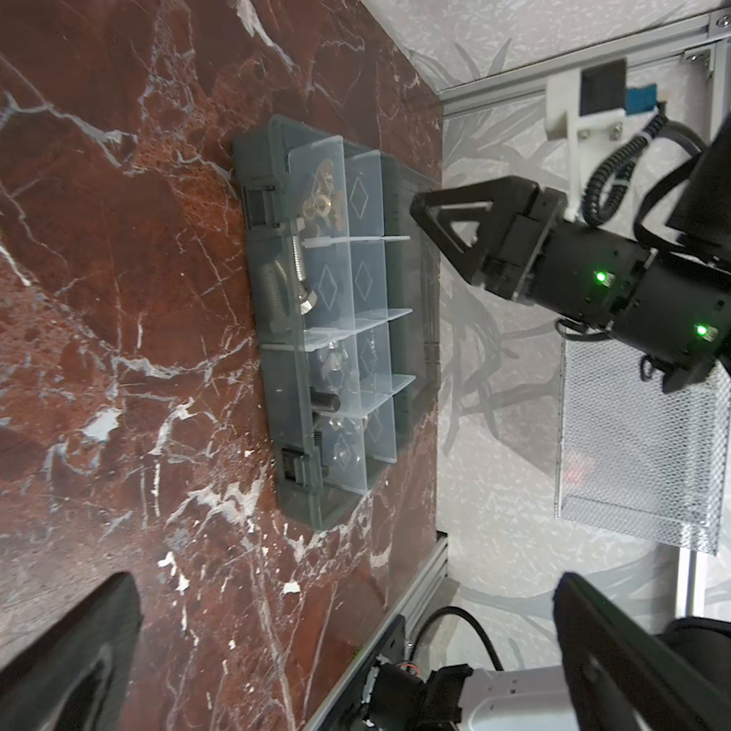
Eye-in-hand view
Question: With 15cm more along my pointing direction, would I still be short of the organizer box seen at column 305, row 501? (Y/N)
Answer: Y

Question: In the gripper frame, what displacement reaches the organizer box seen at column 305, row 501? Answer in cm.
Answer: left 3.5, down 15.9, forward 19.2

